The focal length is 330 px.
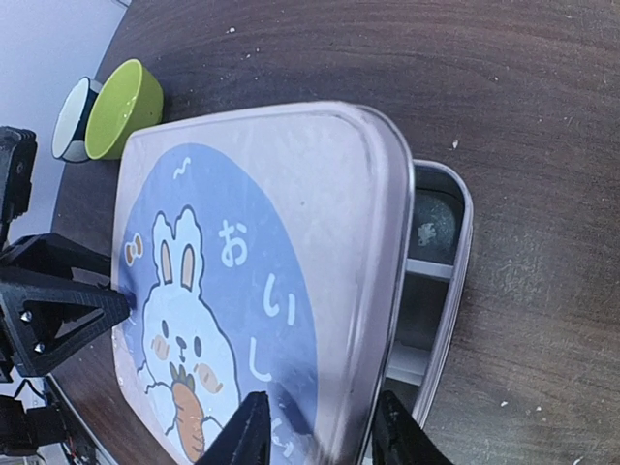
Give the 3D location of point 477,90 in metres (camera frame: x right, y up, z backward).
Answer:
(0.100, 0.086, -0.174)

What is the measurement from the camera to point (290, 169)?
91mm

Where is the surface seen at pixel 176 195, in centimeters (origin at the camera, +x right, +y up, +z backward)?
(-6.0, 1.5, -13.4)

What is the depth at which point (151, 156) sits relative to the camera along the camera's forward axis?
152mm

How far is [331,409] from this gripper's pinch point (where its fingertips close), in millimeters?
13

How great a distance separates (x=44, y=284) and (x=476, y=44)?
0.297 metres

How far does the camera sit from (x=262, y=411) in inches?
3.29

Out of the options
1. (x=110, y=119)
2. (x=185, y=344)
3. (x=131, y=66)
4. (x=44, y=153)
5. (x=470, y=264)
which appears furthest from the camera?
(x=44, y=153)

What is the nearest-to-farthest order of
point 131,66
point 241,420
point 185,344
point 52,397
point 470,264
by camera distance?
1. point 241,420
2. point 185,344
3. point 470,264
4. point 131,66
5. point 52,397

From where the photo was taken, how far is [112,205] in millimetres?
336

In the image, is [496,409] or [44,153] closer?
[496,409]

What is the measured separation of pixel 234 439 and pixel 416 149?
0.576ft

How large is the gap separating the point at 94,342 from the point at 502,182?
444 mm

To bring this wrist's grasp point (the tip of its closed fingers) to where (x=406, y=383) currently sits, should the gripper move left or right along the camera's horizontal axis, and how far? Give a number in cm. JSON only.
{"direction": "right", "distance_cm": 5.0}

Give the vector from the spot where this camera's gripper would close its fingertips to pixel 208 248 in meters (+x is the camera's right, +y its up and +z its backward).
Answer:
(-0.041, 0.048, -0.026)

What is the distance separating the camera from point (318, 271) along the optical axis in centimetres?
8.5

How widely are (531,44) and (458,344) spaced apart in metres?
0.194

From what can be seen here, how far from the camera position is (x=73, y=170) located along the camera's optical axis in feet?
1.383

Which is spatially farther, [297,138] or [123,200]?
[123,200]

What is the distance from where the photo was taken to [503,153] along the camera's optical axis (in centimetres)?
16.3

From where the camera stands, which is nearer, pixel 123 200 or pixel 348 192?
pixel 348 192

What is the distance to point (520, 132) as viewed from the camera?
15.9 centimetres

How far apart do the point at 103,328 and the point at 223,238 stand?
115 millimetres

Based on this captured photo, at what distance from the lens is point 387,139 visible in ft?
0.256

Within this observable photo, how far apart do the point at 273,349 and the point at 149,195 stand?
0.107m

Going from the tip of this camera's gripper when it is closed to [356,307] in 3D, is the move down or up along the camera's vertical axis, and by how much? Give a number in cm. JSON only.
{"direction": "up", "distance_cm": 3.6}

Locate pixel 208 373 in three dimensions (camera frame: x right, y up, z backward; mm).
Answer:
(-43, -59, -121)
